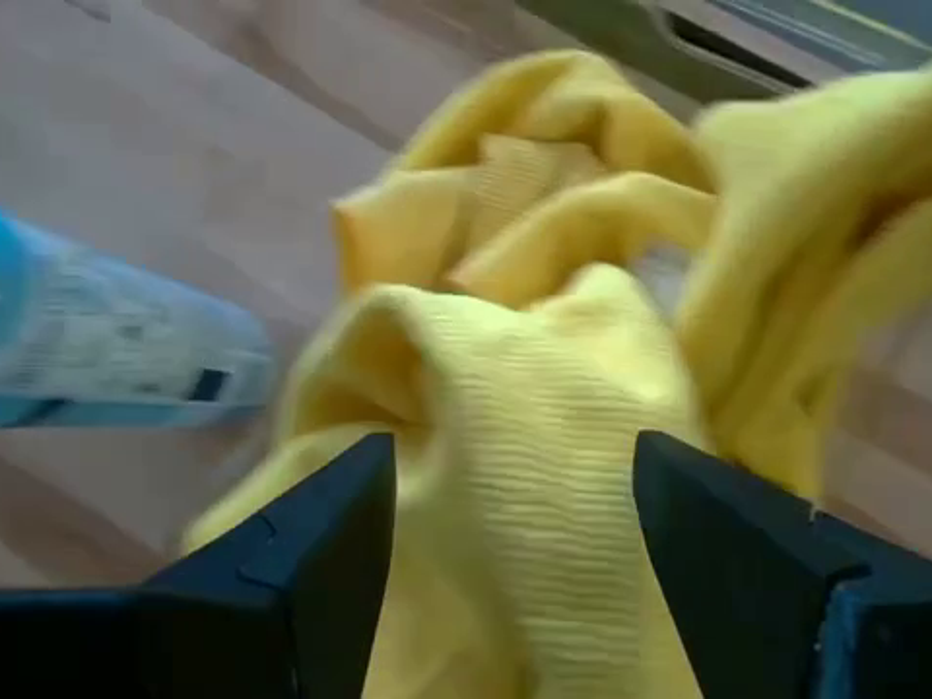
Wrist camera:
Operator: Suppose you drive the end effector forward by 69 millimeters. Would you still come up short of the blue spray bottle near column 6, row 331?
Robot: No
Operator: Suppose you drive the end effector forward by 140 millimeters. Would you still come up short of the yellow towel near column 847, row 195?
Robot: No
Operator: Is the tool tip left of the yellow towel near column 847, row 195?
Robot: Yes
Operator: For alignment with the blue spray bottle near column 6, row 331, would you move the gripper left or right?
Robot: left
